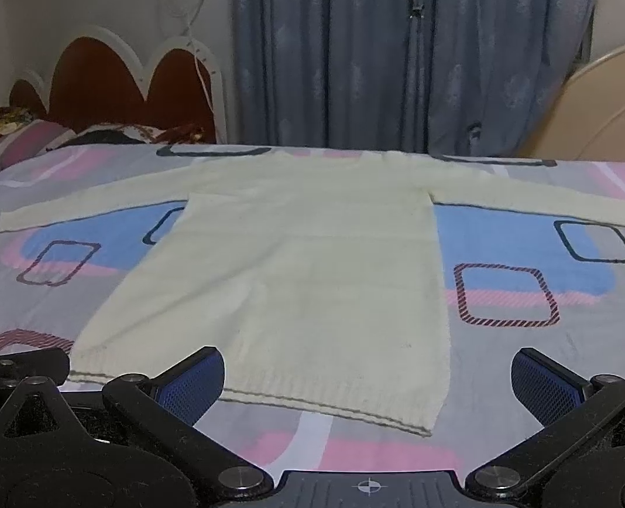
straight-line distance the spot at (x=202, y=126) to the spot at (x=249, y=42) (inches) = 15.5
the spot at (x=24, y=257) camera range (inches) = 19.7
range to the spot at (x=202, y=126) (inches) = 65.2
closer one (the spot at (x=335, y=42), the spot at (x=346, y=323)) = spot at (x=346, y=323)
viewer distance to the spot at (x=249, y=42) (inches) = 56.8
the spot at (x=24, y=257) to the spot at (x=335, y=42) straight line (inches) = 48.5
